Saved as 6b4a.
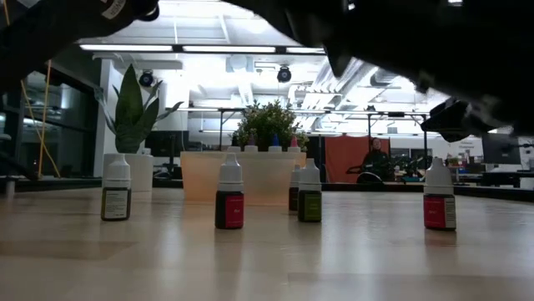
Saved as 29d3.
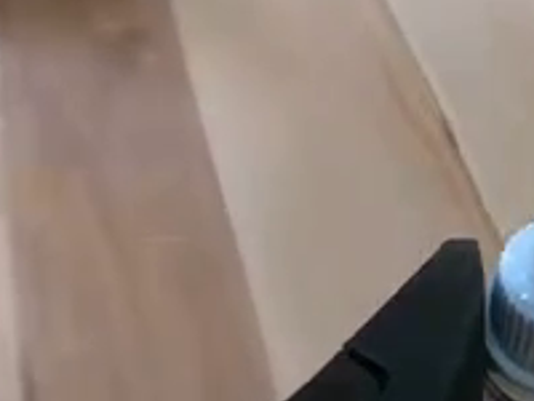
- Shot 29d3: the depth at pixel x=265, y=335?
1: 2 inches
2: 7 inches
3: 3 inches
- 2
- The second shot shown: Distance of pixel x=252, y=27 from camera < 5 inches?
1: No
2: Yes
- 1
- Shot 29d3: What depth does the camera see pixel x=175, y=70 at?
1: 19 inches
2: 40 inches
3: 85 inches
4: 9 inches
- 4
